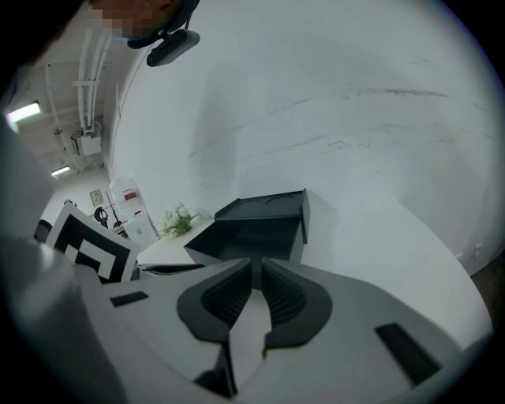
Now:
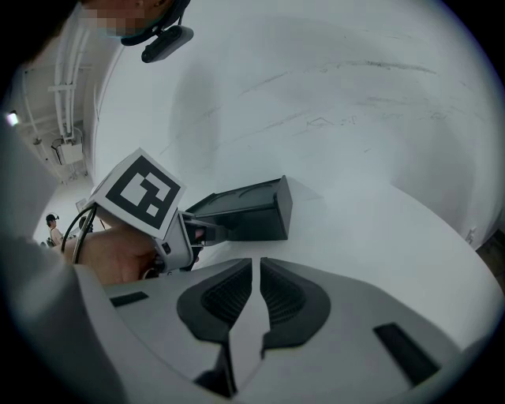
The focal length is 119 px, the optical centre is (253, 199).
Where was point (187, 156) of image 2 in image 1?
[213, 165]
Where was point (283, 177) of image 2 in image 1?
[304, 190]
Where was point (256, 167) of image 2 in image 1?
[279, 181]
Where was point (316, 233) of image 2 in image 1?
[332, 243]
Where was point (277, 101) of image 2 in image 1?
[302, 123]
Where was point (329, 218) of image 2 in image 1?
[342, 230]
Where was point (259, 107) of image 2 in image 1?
[286, 127]
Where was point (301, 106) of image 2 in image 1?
[323, 129]
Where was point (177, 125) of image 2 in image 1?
[204, 134]
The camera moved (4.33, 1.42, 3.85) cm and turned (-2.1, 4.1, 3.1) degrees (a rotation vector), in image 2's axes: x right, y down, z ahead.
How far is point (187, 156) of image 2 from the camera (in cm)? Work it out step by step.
In image 1: (213, 165)
Lens distortion: too large to triangulate
Depth by eye ≈ 38.3 cm
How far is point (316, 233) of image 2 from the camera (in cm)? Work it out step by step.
In image 1: (332, 243)
Lens distortion: too large to triangulate
Depth by eye ≈ 21.6 cm
